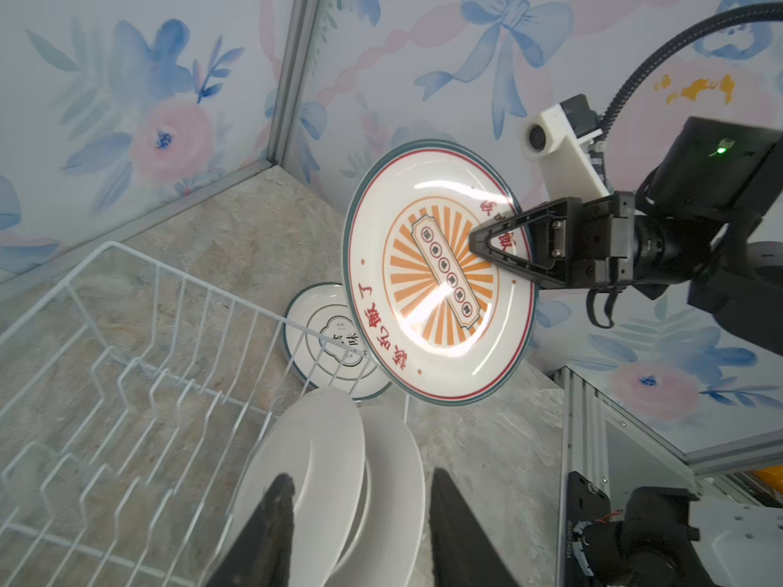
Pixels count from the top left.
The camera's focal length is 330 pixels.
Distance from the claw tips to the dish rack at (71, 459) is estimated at 0.35 m.
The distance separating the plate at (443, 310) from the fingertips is 0.17 m.
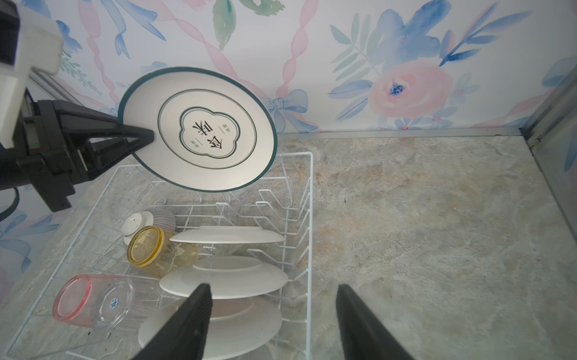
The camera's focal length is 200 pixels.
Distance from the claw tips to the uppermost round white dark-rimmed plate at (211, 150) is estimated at 0.21 m.
